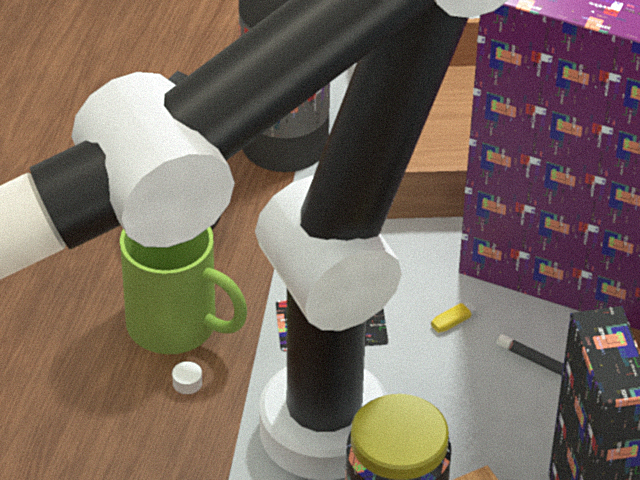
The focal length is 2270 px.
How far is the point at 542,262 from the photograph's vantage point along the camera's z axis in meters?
1.801

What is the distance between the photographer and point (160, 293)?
5.694ft

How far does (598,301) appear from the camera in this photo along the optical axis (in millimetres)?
1805

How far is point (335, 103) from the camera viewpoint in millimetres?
1990

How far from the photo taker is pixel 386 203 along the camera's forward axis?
5.051 ft

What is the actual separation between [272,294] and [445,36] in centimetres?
43.4

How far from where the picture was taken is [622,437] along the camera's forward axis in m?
1.549

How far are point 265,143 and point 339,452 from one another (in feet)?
1.111

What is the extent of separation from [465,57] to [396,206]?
200 mm

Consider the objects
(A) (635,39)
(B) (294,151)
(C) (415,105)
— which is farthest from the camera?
(B) (294,151)

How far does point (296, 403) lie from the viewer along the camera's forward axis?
1678 mm

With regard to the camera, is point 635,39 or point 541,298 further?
point 541,298

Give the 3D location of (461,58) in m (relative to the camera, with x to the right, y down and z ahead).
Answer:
(0.126, -0.161, 2.015)

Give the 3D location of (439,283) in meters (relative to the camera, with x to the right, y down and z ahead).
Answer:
(0.097, 0.035, 1.842)

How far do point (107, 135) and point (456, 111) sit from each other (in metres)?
0.648

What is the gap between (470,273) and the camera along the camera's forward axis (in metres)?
1.843

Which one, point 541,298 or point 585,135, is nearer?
point 585,135
